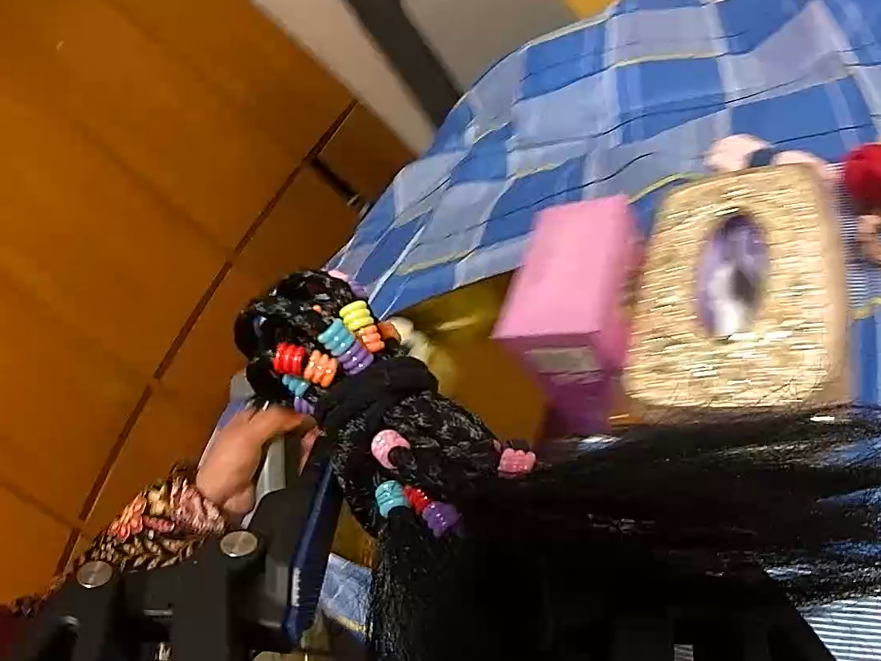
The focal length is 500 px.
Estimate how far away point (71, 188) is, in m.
0.942
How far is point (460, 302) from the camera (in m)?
0.527
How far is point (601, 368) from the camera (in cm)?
25.1
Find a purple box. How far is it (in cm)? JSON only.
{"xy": [564, 320], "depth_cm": 24.7}
